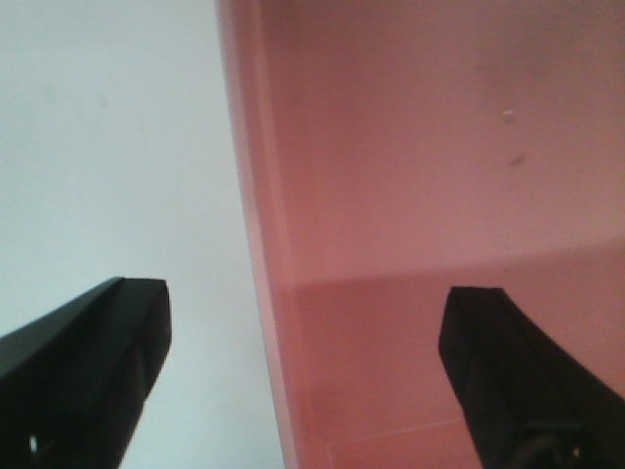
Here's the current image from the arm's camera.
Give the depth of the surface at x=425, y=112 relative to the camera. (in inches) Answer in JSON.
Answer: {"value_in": 9.2}
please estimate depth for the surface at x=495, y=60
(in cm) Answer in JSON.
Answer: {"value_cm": 22.9}
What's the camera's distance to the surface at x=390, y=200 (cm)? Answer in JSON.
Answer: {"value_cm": 24.4}
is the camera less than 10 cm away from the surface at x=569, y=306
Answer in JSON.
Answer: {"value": false}
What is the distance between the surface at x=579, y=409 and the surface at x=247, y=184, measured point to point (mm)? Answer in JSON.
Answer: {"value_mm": 166}
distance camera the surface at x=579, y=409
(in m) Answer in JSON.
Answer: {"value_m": 0.074}
